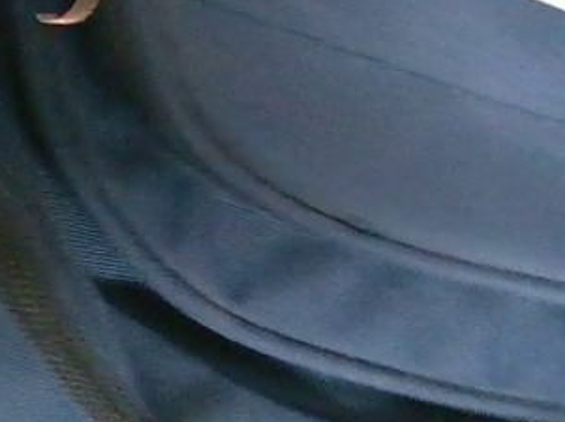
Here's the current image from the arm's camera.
z offset pixel (x=552, y=147) from pixel (x=274, y=21) = 31 millimetres
farther item, pixel (x=537, y=411) vs pixel (x=290, y=342) = Pixel (x=537, y=411)
camera range to pixel (x=233, y=158) = 127 millimetres
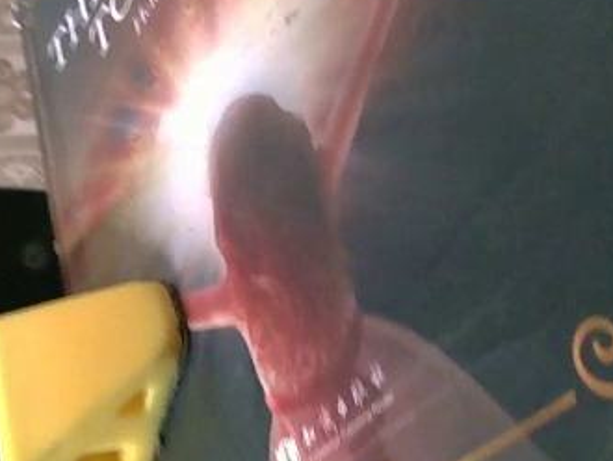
z offset pixel (x=194, y=93) from pixel (x=290, y=105) = 24 millimetres
farther item, pixel (x=233, y=372) vs pixel (x=4, y=173) = Pixel (x=4, y=173)
camera range to pixel (x=175, y=64) = 131 millimetres
